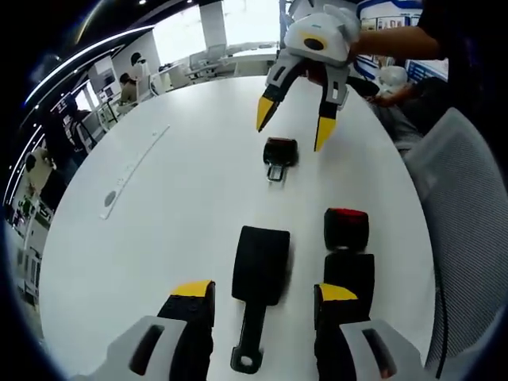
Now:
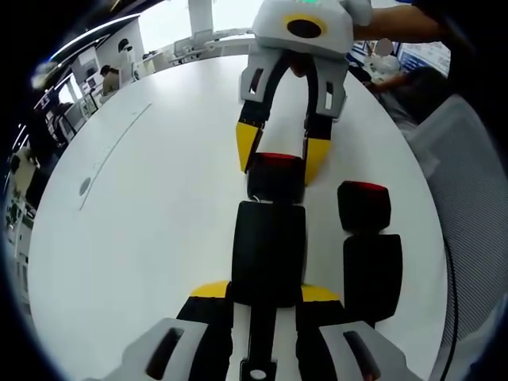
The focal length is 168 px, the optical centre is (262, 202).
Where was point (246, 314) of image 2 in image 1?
[240, 309]
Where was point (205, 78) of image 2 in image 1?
[220, 102]
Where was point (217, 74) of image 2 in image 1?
[232, 98]
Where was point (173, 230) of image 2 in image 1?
[190, 241]
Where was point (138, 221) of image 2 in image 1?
[161, 231]
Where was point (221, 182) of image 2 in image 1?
[230, 205]
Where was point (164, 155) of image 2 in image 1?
[184, 177]
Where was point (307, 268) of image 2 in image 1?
[293, 278]
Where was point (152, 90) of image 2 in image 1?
[172, 110]
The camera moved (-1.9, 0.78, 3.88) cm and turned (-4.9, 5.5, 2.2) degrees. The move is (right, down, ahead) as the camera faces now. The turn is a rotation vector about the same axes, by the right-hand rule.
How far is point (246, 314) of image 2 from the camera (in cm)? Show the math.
Same point in image 1: (240, 309)
Lens distortion: too large to triangulate
Depth by eye ≈ 11.1 cm
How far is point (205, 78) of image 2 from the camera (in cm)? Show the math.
Same point in image 1: (220, 102)
Lens distortion: too large to triangulate
Depth by eye ≈ 33.1 cm
